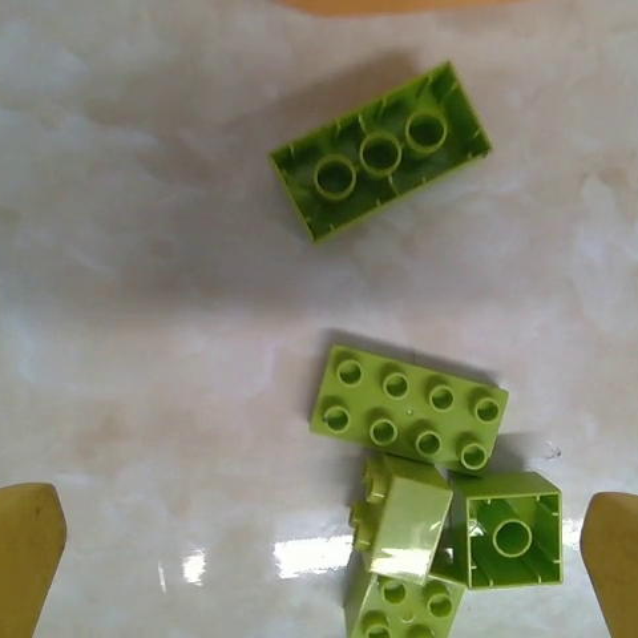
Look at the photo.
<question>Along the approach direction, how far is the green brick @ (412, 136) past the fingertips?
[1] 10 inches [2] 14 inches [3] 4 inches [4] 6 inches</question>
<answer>[3] 4 inches</answer>
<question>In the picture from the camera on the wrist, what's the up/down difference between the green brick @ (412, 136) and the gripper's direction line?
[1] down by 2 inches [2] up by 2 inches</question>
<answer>[2] up by 2 inches</answer>
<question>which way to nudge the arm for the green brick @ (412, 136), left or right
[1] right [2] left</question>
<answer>[1] right</answer>
